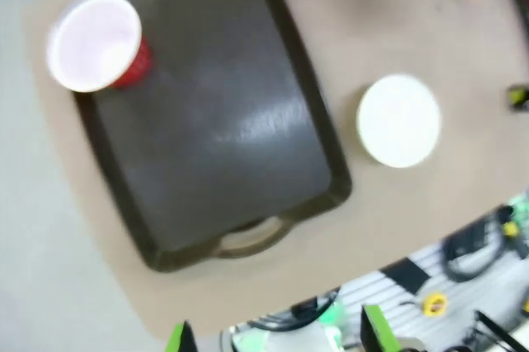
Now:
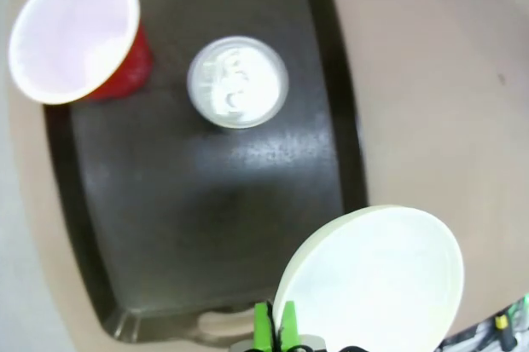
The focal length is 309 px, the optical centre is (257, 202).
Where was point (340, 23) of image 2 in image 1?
out of view
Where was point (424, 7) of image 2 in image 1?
out of view
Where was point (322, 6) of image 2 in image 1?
out of view
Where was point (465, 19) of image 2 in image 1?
out of view
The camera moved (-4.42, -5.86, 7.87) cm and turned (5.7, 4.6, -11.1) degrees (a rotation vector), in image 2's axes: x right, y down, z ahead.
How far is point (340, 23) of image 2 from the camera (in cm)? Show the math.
Match in image 1: out of view, so can't triangulate
Depth ≈ 25.2 cm
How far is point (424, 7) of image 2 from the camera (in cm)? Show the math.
Match in image 1: out of view, so can't triangulate
Depth ≈ 25.6 cm
